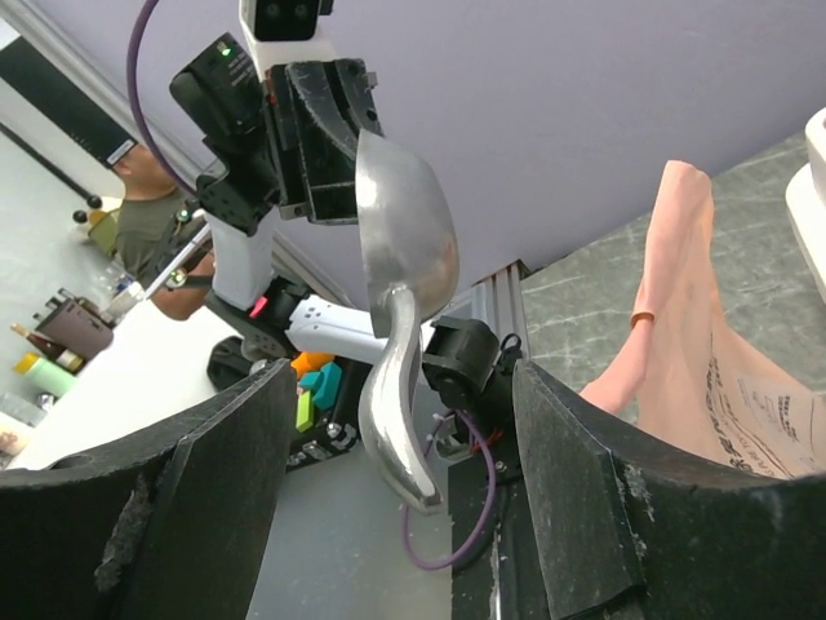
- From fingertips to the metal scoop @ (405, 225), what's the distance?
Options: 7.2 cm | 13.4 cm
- 7.2 cm
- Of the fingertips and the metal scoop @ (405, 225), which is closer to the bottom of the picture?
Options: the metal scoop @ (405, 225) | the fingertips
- the fingertips
